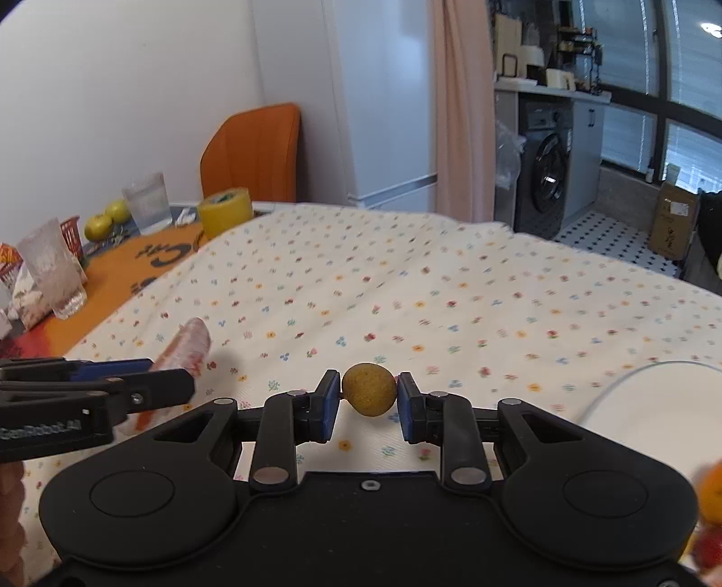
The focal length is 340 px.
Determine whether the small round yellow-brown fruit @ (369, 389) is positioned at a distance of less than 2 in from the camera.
no
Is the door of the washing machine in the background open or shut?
Shut
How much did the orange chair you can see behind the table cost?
I can't tell what the chair cost from a photo.
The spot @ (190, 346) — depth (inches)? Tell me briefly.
Roughly 6.8 in from the viewpoint.
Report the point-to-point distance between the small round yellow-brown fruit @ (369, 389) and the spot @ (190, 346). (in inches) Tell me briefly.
Around 4.3 in, point to point.
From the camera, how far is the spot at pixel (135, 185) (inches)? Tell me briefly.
I'd estimate 18.8 in.
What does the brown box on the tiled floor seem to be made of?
Cardboard
